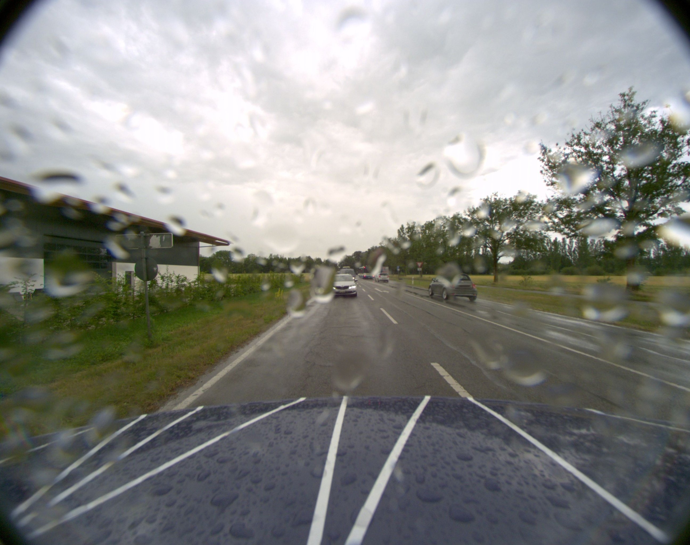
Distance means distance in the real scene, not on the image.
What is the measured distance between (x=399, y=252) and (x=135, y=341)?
5544 centimetres

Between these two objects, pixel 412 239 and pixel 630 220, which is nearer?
pixel 630 220

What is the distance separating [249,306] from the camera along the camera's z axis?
46.1ft

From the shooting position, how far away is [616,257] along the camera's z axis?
52.7 feet

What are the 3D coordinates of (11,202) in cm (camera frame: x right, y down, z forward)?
(-2386, -515, 1724)

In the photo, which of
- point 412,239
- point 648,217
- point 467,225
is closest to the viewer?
point 648,217

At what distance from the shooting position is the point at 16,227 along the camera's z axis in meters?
17.6

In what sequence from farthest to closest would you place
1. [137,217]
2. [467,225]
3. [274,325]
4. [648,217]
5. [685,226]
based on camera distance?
[467,225]
[137,217]
[648,217]
[685,226]
[274,325]

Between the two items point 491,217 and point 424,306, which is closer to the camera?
point 424,306

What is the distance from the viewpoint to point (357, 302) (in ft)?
42.1

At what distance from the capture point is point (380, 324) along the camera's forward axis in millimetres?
7551

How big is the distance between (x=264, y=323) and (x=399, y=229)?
180ft

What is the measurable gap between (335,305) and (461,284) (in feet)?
19.8

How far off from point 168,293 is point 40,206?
62.1 ft

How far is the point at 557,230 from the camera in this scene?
1673 cm

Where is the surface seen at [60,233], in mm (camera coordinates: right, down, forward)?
(-23821, -3449, 20201)

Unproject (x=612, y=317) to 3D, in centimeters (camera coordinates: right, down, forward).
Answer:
(990, 159, 903)

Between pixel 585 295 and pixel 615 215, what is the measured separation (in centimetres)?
558

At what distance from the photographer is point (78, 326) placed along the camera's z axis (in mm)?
6764

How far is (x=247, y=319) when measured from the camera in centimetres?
879

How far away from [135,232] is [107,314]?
1055 inches

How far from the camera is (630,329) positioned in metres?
6.81

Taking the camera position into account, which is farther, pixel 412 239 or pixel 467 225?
pixel 412 239
